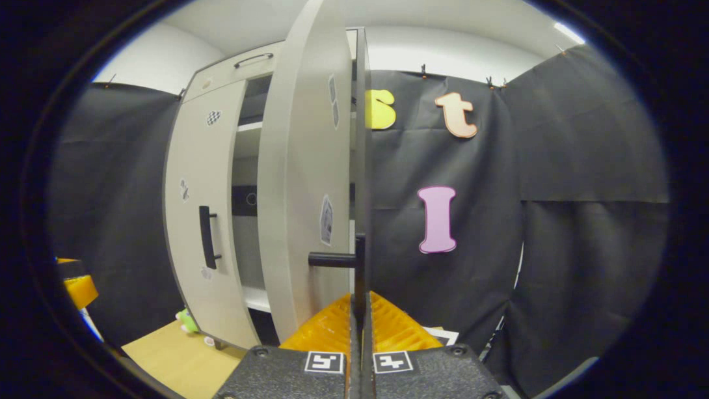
Checking point (377, 182) against point (219, 112), the farther from the camera turns out to be point (377, 182).
Straight-line distance, point (219, 112) to point (477, 288): 1228 mm.
Going straight from point (377, 182) to point (483, 251) covers 610 mm.
Ranking point (214, 308) and point (483, 251) by depth, the farther comes out as point (483, 251).
Between point (280, 99) and point (384, 170), the one that comes first in depth is point (280, 99).
